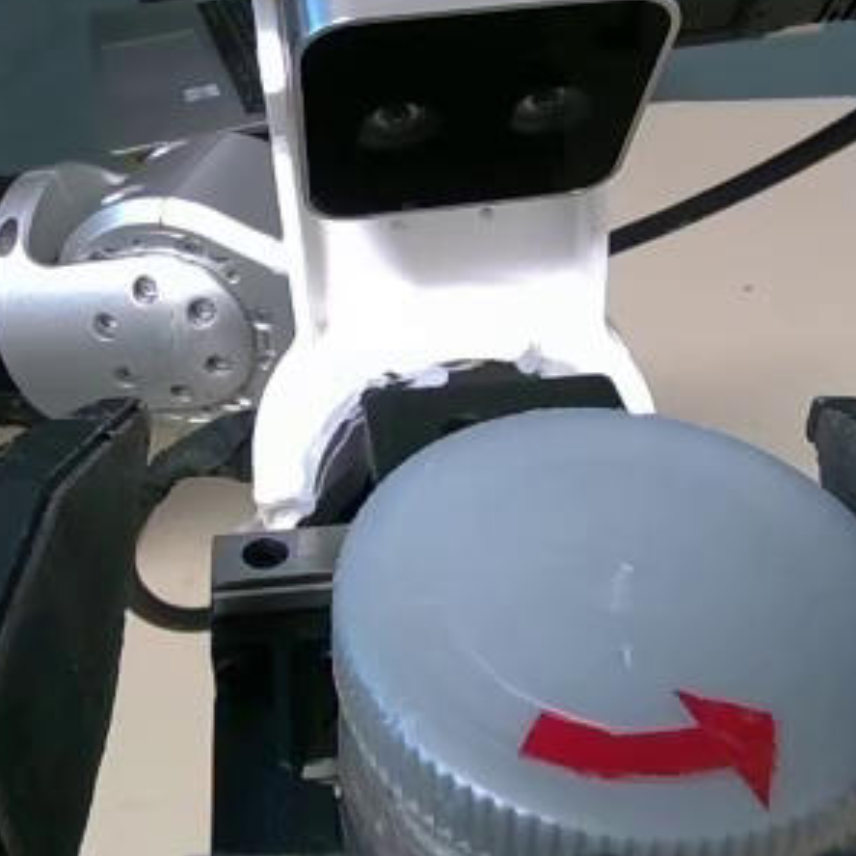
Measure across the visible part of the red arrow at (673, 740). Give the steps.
True span ~ 1.9 cm
Edge pixels: (538, 716), (774, 758)
Span in the image = sqrt((774 - 538)**2 + (758 - 716)**2) = 240 px
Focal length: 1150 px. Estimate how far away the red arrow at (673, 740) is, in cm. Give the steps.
Distance from the camera = focal length * true span / span in the image = 1150 * 1.9 / 240 = 9.1 cm
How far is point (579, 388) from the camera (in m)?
0.175
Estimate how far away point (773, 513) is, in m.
0.110
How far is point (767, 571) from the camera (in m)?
0.105
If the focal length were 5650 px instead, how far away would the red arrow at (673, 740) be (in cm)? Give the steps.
Distance from the camera = focal length * true span / span in the image = 5650 * 1.9 / 240 = 44.7 cm
